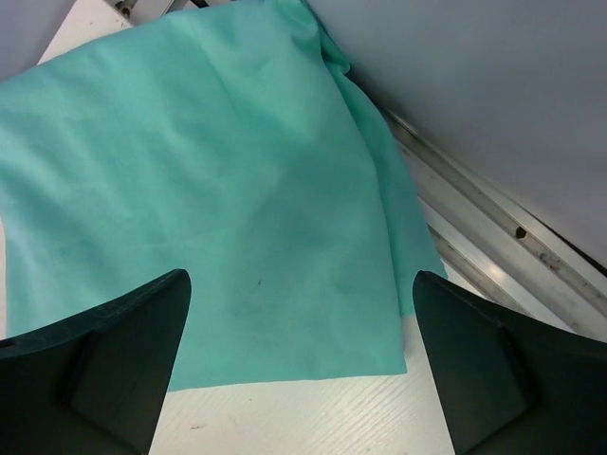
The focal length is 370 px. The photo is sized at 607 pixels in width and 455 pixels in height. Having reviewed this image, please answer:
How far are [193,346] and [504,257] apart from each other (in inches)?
7.49

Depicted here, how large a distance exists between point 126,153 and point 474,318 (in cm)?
20.5

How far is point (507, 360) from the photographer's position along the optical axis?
0.256ft

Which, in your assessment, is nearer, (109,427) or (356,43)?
(109,427)

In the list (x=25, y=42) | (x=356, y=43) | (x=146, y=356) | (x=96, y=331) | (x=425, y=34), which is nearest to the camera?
(x=96, y=331)

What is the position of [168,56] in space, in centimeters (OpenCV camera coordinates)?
(-7.7, -9.8, 21.3)

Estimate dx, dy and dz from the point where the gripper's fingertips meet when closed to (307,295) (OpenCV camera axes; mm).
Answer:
(6, 20, 61)

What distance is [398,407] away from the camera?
228 millimetres

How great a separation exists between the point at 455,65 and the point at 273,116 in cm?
9.8

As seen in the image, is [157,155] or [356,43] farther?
[157,155]

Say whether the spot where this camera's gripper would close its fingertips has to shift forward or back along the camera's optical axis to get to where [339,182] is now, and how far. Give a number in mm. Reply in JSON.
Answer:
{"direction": "forward", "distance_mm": 53}

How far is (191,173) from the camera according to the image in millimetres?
216

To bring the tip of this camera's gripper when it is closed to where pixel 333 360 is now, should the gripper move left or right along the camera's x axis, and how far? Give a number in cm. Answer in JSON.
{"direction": "right", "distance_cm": 2.1}

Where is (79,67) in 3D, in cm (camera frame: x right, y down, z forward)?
(-13.3, -9.5, 22.2)

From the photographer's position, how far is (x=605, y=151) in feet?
0.430

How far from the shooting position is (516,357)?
7.5 cm

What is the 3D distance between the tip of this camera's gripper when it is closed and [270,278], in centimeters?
6.5

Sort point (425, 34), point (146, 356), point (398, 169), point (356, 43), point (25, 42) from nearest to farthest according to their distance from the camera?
point (146, 356), point (425, 34), point (356, 43), point (398, 169), point (25, 42)

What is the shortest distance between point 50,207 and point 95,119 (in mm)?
59

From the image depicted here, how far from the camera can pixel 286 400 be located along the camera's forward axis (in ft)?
0.786

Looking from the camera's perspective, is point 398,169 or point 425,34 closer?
point 425,34

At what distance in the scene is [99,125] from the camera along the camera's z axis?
221 millimetres

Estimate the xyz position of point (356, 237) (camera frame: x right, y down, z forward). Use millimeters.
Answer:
(30, 6, 207)

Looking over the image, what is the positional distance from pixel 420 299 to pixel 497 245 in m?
0.112

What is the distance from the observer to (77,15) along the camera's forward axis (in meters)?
0.235

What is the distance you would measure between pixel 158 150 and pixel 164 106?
2.6 cm

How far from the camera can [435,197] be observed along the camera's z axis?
0.225 metres
